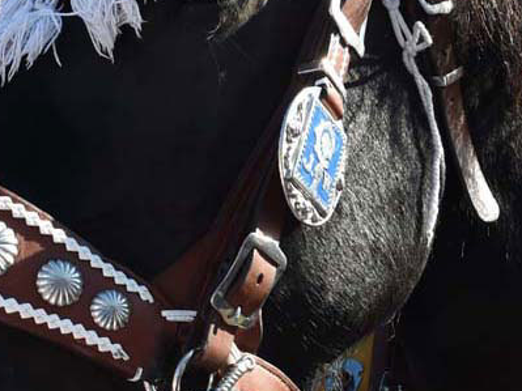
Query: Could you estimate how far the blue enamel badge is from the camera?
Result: 5.0 feet
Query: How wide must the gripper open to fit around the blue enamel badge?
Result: 0.2 feet
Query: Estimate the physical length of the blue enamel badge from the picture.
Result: 0.4 feet
